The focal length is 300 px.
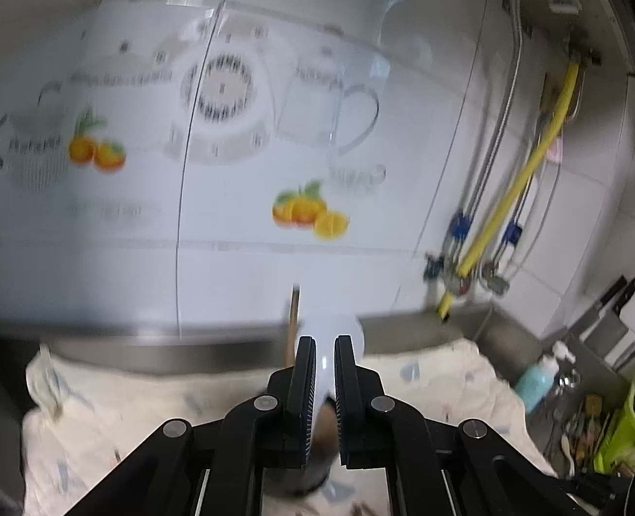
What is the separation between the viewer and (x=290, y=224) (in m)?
0.337

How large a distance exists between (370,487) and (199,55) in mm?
512

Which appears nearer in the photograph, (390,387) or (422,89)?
(422,89)

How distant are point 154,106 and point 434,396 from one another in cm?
57.2

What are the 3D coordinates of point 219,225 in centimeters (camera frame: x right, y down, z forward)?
(-10.3, -3.5, 30.4)

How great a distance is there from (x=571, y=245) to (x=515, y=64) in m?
0.374

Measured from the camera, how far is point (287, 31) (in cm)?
23.1

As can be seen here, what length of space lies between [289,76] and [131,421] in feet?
1.451

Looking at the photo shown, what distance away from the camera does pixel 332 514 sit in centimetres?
25.4

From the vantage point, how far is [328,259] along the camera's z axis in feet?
1.254

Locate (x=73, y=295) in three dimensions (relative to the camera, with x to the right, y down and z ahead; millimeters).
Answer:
(-282, 40, 260)

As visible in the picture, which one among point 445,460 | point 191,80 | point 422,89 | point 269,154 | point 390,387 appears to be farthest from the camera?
point 390,387

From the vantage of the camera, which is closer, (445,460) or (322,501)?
(445,460)

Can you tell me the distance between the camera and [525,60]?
1.142ft

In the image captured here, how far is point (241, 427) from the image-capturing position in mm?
69

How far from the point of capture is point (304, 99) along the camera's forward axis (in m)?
0.273

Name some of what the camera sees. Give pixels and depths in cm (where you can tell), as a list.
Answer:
- cup (298, 478): 25.6 cm
- white spoon (332, 337)
- green rack (619, 430)

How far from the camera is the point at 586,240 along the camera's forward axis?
0.413 metres
